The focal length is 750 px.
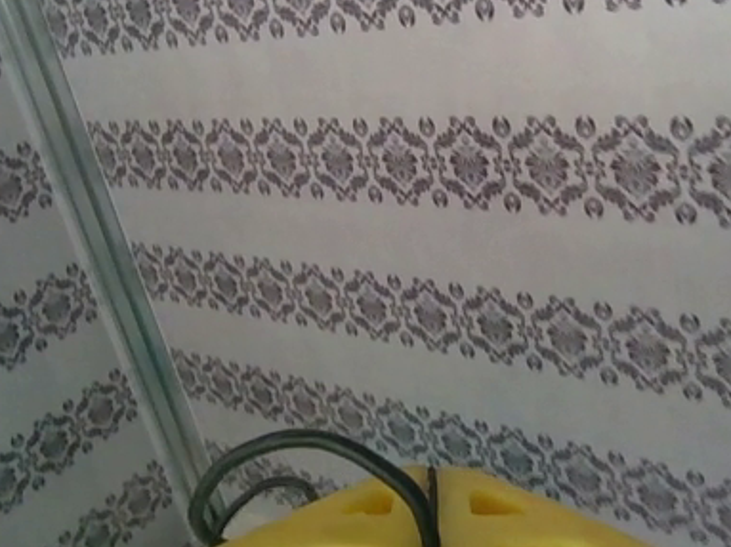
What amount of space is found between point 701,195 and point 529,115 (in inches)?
4.68

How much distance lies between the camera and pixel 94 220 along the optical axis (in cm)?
80.5

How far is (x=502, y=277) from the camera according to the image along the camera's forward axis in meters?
0.555

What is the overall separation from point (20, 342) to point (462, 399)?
17.75 inches

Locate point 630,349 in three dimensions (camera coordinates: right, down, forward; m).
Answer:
(0.187, 0.054, 0.519)

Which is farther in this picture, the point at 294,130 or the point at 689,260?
the point at 294,130

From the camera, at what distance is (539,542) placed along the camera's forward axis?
0.072 metres

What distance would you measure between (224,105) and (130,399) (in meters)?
0.411

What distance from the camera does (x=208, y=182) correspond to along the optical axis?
70.2 centimetres

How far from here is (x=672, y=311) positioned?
0.485 meters

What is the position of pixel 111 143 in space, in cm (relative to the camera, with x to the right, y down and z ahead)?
(-25.0, -12.9, 75.8)

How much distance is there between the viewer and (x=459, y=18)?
1.556 ft

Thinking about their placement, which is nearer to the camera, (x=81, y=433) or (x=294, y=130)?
(x=294, y=130)

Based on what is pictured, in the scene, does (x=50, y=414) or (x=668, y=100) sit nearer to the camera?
(x=668, y=100)

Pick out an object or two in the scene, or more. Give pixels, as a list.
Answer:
- dark cable [258, 443]

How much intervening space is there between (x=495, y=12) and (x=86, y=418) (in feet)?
2.098

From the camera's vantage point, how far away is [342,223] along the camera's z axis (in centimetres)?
62.7

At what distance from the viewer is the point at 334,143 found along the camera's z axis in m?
0.588
